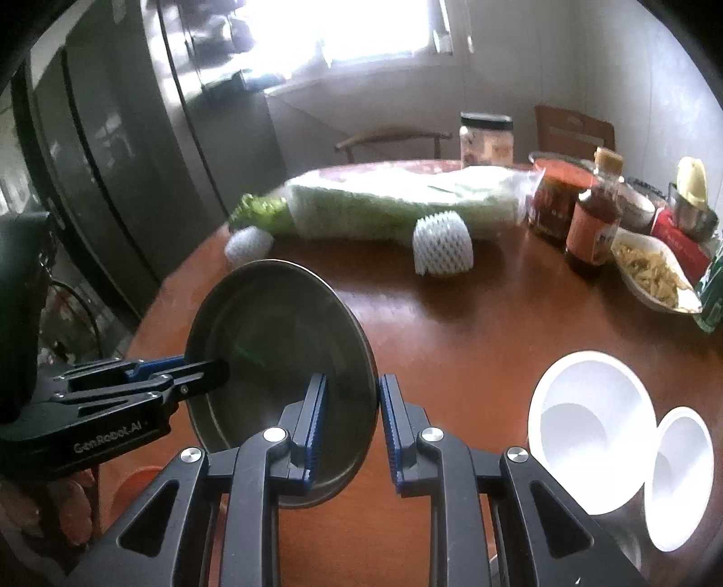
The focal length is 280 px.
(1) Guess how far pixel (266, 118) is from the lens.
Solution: approximately 98.5 centimeters
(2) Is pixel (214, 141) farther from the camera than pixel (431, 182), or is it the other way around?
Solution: pixel (214, 141)
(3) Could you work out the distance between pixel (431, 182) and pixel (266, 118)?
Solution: approximately 109.2 centimeters
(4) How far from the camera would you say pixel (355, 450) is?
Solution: approximately 11.1 centimeters
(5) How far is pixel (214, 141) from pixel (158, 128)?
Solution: approximately 21.6 centimeters
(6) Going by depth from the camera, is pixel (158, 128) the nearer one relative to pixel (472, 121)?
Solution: nope
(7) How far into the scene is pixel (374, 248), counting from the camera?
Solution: approximately 34.6 centimeters
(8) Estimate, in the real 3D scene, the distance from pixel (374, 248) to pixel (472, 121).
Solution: approximately 28.0 centimeters
